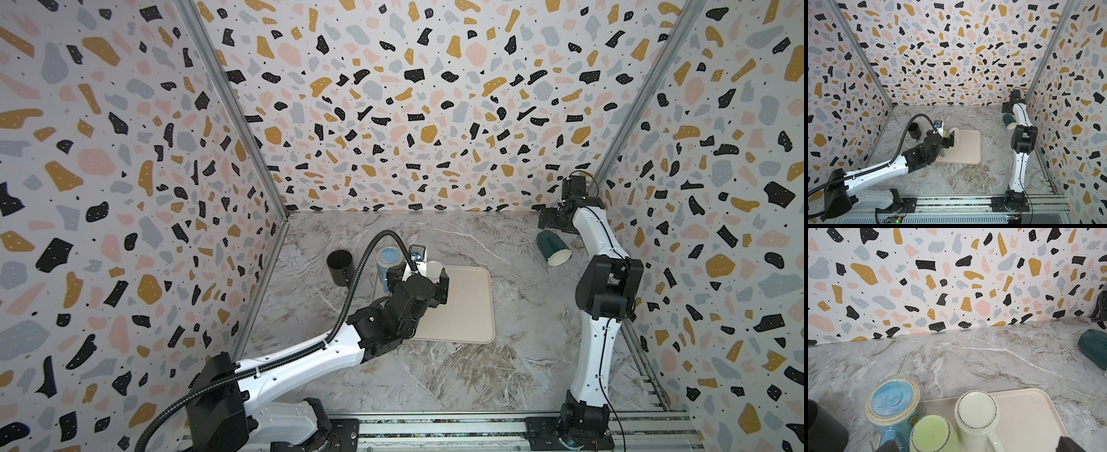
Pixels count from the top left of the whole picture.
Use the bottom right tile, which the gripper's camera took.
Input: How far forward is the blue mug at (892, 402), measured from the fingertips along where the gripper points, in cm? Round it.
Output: Something like 14cm.
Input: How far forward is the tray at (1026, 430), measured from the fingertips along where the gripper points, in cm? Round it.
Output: Something like 19cm.
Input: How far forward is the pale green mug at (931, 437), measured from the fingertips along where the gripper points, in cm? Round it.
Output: Something like 10cm.
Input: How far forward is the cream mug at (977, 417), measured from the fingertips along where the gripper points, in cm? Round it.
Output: Something like 15cm.
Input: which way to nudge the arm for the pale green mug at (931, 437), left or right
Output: Left, as far as I can tell.
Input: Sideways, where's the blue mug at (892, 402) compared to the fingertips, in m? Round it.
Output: Should be 0.14m to the left.
